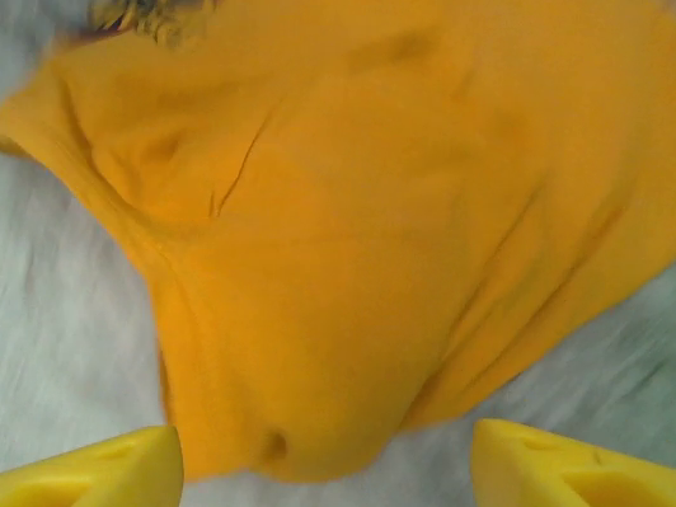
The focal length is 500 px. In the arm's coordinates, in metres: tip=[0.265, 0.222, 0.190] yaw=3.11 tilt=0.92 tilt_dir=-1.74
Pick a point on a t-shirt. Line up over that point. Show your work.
T-shirt: at (397, 209)
Where the gripper would land: (266, 485)
Error right in the picture ≈ 0.056 m
Error up in the picture ≈ 0.124 m
Picture right, in the arm's axes = (cos(yaw), sin(yaw)) = (cos(3.11), sin(3.11)) = (-1.000, 0.032)
Picture up, in the arm's axes = (-sin(yaw), cos(yaw)) = (-0.032, -1.000)
Move = error right × picture right + error up × picture up = 0.056 × (-1.000, 0.032) + 0.124 × (-0.032, -1.000) = (-0.060, -0.122) m
Target = tip + move = (0.265, 0.222) + (-0.060, -0.122) = (0.205, 0.100) m
Distance to move = √((-0.060)² + (-0.122)²) = 0.136 m
Lined up already (within 0.02 m)? 0.136 ≥ 0.02, so no
